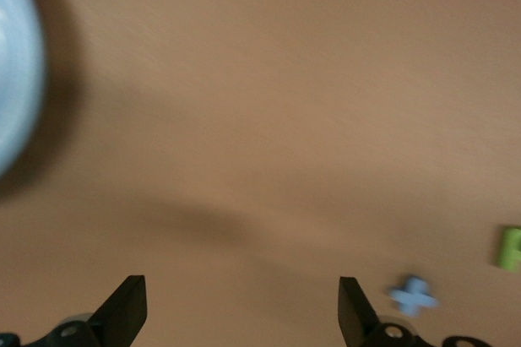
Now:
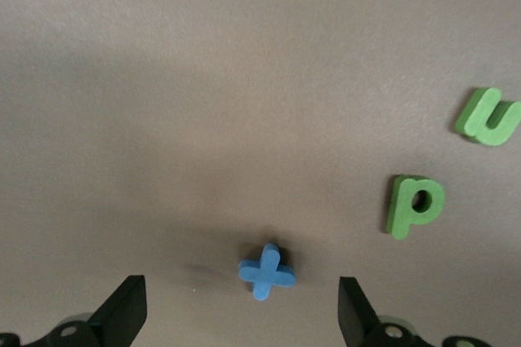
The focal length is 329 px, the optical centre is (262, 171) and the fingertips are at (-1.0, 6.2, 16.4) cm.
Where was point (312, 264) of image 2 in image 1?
[443, 290]
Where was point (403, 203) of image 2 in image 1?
[513, 246]
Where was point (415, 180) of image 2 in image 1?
out of view
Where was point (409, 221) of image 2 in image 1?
[519, 259]
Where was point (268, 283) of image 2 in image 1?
[416, 304]
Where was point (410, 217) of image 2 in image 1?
[519, 256]
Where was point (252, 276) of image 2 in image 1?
[401, 298]
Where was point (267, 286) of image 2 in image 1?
[416, 306]
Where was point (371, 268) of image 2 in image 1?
[486, 292]
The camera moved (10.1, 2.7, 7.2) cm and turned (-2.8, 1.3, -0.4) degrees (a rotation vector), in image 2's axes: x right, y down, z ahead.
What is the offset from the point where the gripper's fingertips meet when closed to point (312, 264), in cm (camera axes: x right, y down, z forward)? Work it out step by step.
Same point in image 1: (443, 290)
Lens distortion: small
Corrected for the turn = (443, 290) rotated by (2.8, -1.3, 0.4) degrees = (430, 272)
Parallax in x = 430 − 312 = 118 px
Pixels from centre = 430 − 262 = 168 px
Depth = (focal length × move right − pixels from centre × move ahead) / parallax = (329 × 10.1 − 168 × 7.2) / 118 = (3322.9 − 1209.6) / 118 = 2113.3 / 118 = 17.9 cm
Right of the camera = (x − centre x) × depth / focal length = (312 − 262) × 17.9 / 329 = 2.7 cm
Down from the camera = (y − centre y) × depth / focal length = (264 − 171) × 17.9 / 329 = 5.1 cm
From the fingertips = (right, down, depth) − fingertips = (2.7, 5.1, 17.9) − (-1.0, 6.2, 16.4) = (3.7, -1.1, 1.5) cm
Between the fingers? no
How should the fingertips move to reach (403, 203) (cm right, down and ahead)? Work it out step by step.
Same point in image 1: (513, 246)
Lens distortion: small
Corrected for the turn = (513, 246) rotated by (2.8, -1.3, 0.4) degrees = (499, 230)
Parallax in x = 499 − 403 = 96 px
Pixels from centre = 499 − 262 = 237 px
Depth = (focal length × move right − pixels from centre × move ahead) / parallax = (329 × 10.1 − 237 × 7.2) / 96 = (3322.9 − 1706.4) / 96 = 1616.5 / 96 = 16.8 cm
Right of the camera = (x − centre x) × depth / focal length = (403 − 262) × 16.8 / 329 = 7.2 cm
Down from the camera = (y − centre y) × depth / focal length = (203 − 171) × 16.8 / 329 = 1.6 cm
From the fingertips = (right, down, depth) − fingertips = (7.2, 1.6, 16.8) − (-1.0, 6.2, 16.4) = (8.2, -4.6, 0.4) cm
Between the fingers? no
